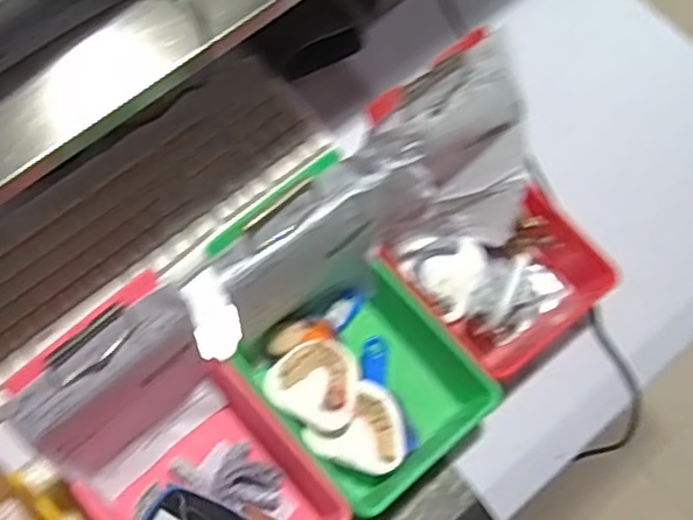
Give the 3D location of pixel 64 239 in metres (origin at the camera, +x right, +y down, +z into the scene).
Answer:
(-0.258, -0.019, 0.664)

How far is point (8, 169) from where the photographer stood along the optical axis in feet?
1.53

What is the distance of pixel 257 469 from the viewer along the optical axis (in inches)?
24.44

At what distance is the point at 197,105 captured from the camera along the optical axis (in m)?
0.72

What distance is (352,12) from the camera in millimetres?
811

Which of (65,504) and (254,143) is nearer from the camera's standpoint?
(65,504)

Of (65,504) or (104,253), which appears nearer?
(65,504)

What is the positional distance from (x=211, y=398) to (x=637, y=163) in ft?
1.94

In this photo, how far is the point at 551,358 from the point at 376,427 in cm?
18.5

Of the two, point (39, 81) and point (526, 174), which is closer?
point (39, 81)

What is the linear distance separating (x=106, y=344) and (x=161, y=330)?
43mm

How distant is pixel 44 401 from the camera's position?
47.3 cm

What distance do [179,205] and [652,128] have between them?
558 mm

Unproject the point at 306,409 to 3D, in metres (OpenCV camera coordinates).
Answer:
(-0.036, 0.124, 0.630)

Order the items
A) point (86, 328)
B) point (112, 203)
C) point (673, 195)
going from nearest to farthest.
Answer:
1. point (86, 328)
2. point (112, 203)
3. point (673, 195)

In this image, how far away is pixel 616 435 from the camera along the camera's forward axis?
0.74 meters

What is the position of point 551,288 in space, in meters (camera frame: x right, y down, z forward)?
(0.182, 0.026, 0.731)

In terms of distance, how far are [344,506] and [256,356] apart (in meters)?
0.15

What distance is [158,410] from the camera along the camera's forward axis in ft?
2.07

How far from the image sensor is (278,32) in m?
0.75

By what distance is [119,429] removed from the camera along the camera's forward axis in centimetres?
61.2

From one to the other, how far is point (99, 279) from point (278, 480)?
0.771 ft

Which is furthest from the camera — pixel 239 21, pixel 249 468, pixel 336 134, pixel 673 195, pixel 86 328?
pixel 673 195
